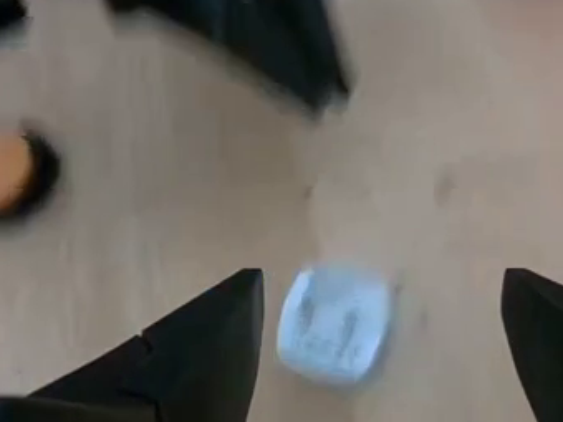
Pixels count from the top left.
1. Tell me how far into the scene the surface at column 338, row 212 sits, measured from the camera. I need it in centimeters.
Approx. 19.9 centimeters
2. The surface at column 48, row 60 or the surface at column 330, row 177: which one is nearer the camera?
The surface at column 330, row 177
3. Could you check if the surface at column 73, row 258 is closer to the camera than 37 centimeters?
Yes
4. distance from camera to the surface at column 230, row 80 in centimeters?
Approx. 23.0 centimeters
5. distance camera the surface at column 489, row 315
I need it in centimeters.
Approx. 17.5 centimeters
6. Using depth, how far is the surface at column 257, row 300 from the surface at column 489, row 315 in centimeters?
Approx. 10.6 centimeters
